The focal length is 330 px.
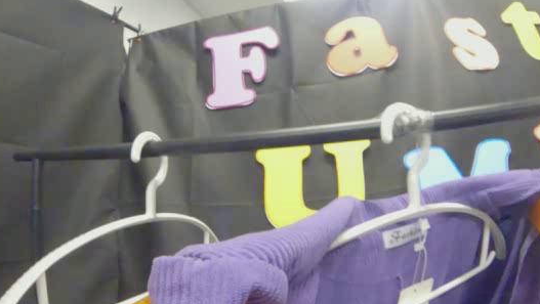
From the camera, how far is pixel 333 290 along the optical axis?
0.761 feet

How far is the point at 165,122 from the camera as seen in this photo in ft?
3.684

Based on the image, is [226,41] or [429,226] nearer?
[429,226]

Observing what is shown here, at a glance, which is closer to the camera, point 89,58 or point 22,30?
point 22,30

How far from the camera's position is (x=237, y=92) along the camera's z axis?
109.1 centimetres

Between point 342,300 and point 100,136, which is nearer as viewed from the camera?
point 342,300

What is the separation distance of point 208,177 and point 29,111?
0.625 meters

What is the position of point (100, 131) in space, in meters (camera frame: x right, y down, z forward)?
(-0.604, -0.078, 1.063)

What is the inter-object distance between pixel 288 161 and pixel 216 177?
0.761 feet

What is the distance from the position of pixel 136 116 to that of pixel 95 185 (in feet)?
1.126

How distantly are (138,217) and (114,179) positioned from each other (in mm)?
872

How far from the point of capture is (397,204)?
27.1 centimetres

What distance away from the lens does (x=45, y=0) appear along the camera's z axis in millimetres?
904

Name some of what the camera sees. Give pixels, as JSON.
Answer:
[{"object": "purple jacket", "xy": [219, 287]}]

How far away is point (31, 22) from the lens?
0.840 m

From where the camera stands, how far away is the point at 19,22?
0.792m

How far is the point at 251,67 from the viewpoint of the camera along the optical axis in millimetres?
1103

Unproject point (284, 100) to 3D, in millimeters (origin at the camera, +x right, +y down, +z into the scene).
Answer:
(50, -182, 1041)
